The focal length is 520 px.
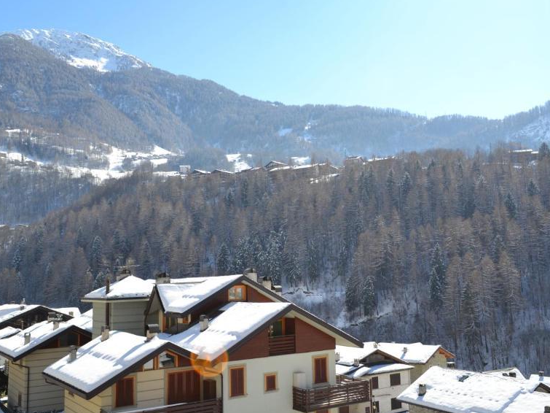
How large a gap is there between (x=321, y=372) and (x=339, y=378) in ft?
11.3

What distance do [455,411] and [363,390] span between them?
7.67m

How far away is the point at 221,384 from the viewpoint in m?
20.6

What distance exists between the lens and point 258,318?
21.5m

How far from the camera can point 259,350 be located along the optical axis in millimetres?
21563

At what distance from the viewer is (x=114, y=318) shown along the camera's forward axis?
30306 millimetres

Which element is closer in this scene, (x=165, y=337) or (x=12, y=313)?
(x=165, y=337)

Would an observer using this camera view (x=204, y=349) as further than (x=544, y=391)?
No

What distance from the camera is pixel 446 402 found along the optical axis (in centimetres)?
2911

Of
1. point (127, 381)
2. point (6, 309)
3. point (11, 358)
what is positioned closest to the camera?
point (127, 381)

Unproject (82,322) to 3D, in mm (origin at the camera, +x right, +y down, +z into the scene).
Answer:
(-12620, 7669, 34725)

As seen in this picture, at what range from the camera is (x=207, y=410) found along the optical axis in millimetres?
20182

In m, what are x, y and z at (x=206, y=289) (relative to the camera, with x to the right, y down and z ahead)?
(-3.28, 4.00, 25.10)

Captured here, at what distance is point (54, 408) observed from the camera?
30.7 meters

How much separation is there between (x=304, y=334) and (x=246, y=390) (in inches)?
141

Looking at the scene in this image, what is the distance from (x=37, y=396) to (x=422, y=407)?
73.1 feet

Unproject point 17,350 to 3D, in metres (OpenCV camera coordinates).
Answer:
(-14.71, 8.25, 30.37)

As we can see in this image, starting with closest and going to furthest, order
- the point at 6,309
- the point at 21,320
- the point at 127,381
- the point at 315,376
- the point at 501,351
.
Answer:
the point at 127,381, the point at 315,376, the point at 21,320, the point at 6,309, the point at 501,351

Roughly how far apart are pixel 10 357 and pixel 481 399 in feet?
86.7

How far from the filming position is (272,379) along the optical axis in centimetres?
2193

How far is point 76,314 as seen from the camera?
5810cm

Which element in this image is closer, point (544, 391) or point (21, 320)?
point (544, 391)

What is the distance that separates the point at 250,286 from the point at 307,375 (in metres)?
5.53
